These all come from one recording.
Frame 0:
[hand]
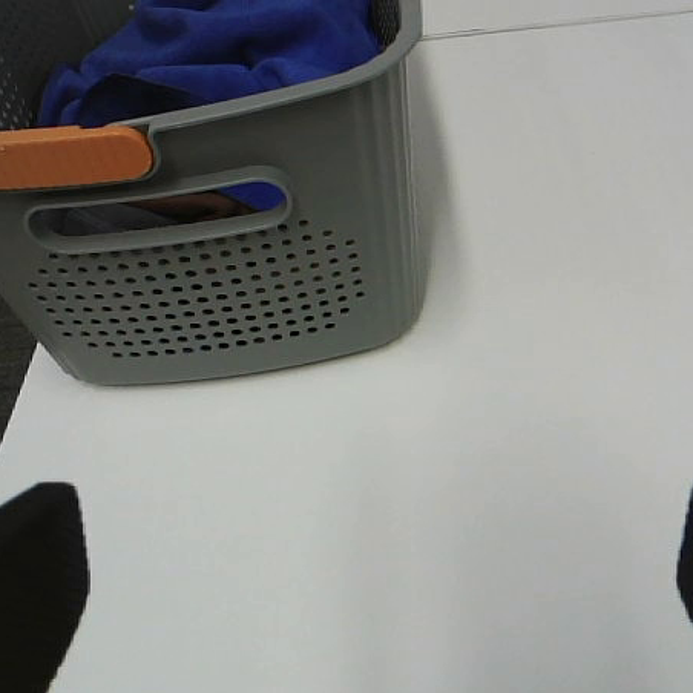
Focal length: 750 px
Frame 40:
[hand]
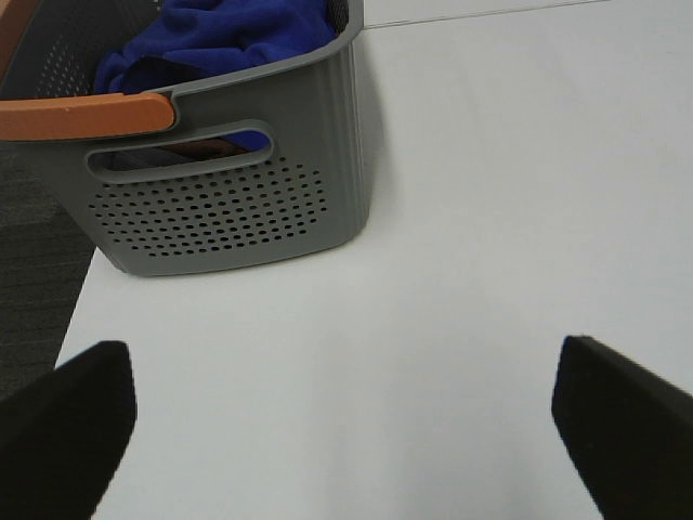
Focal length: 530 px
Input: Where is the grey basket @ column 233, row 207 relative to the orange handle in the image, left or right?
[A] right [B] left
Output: A
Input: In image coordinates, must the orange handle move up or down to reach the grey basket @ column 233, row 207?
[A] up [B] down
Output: B
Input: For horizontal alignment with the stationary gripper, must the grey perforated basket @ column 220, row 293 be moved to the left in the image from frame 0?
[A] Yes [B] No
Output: B
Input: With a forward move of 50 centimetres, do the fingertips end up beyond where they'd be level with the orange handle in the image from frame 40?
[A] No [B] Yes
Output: B
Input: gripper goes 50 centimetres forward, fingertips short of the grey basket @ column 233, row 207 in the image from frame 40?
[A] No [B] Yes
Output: A
